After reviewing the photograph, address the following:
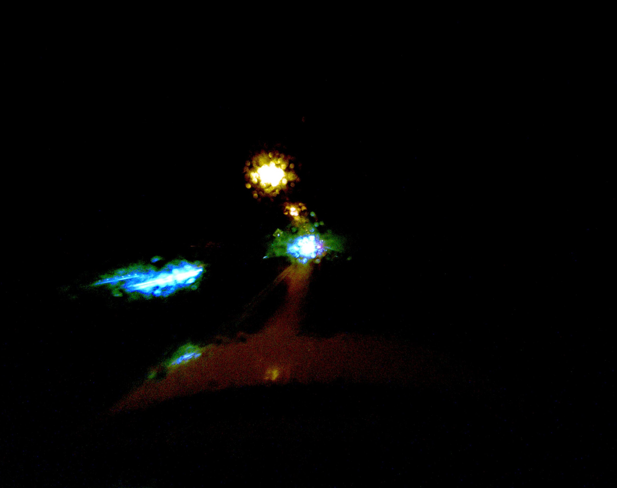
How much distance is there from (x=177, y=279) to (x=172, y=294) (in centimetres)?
37

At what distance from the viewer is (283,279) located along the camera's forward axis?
33.0 ft

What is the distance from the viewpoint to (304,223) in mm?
38544

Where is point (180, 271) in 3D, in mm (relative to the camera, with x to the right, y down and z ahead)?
(-3245, 710, 5649)

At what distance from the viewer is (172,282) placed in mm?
5557

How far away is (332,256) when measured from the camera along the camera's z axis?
85.6 ft

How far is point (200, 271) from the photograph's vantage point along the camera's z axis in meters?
5.92

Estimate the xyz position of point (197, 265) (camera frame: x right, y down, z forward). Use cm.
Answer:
(-293, 56, 587)

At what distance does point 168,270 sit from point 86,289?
135 inches

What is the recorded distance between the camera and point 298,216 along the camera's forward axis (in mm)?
27614

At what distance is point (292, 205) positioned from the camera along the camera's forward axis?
21045 millimetres

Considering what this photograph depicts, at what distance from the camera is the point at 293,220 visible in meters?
36.6

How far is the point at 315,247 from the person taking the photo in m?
37.4

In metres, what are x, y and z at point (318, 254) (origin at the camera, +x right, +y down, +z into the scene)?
(0.91, 1.91, 37.33)
